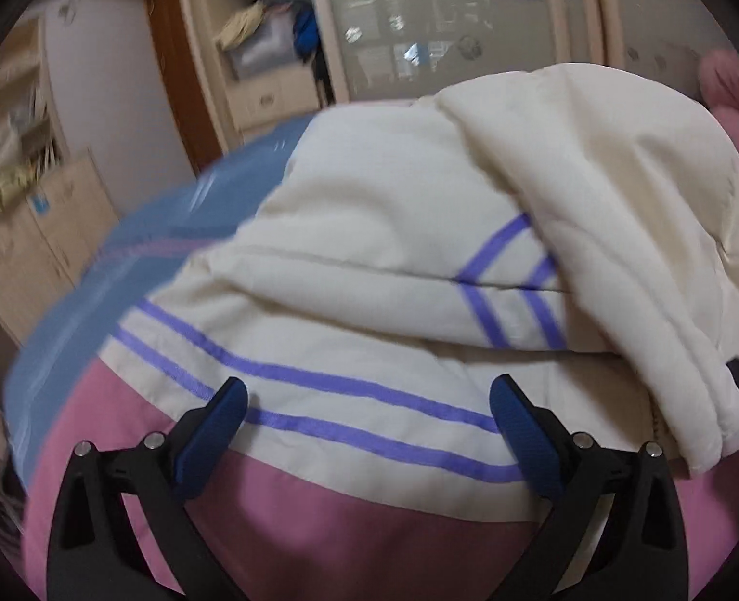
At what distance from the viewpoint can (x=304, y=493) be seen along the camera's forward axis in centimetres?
8.2

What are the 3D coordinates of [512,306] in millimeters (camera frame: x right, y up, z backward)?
(53, -2, -102)

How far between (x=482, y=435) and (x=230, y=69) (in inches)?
55.14

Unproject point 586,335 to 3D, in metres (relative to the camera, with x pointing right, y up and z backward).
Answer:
(0.086, -0.014, -0.094)

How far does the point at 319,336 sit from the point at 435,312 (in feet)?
0.163

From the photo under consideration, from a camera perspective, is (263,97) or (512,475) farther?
(263,97)

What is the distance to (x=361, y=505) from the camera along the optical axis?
3.10 inches

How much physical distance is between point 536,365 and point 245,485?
0.392 ft

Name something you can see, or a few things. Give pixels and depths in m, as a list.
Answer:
- cream padded jacket (377,239): 0.122 m

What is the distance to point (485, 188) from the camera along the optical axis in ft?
0.410

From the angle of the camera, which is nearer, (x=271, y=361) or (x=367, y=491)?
(x=367, y=491)

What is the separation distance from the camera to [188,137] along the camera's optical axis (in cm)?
151.4

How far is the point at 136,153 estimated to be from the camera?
4.027ft

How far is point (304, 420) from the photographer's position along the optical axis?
0.101 metres

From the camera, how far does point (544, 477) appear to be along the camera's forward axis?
2.51 inches

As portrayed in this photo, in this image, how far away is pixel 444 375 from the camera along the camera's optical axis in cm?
10.9

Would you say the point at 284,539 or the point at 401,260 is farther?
the point at 401,260

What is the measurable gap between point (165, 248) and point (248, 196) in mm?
101
